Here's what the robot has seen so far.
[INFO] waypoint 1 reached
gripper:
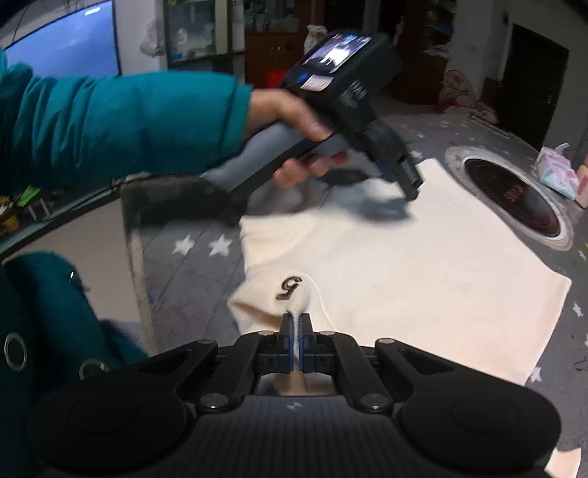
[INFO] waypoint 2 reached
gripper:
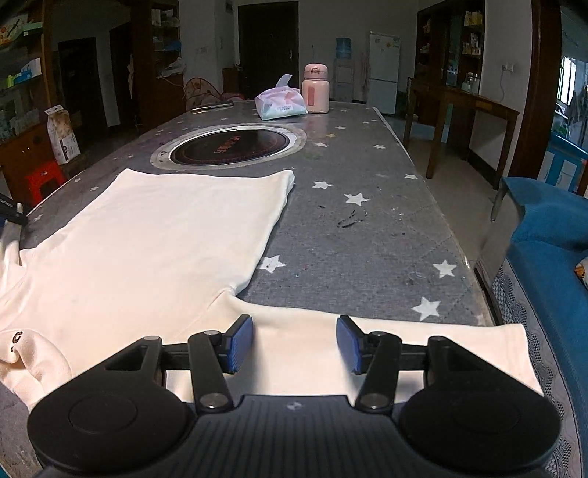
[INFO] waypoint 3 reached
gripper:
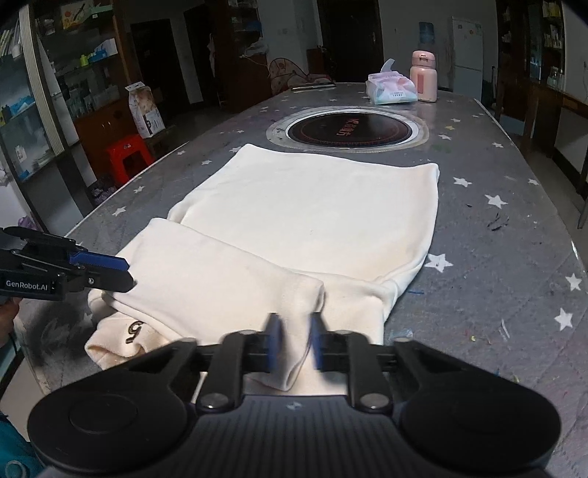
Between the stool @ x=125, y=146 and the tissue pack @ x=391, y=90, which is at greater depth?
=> stool
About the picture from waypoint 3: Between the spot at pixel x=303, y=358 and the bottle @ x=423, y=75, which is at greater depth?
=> bottle @ x=423, y=75
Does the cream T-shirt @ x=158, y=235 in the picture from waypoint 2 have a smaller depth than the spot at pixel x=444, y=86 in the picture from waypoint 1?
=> yes
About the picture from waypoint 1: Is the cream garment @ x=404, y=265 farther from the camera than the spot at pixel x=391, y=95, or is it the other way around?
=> spot at pixel x=391, y=95
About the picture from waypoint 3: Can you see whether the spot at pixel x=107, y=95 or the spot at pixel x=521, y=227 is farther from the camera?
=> spot at pixel x=107, y=95
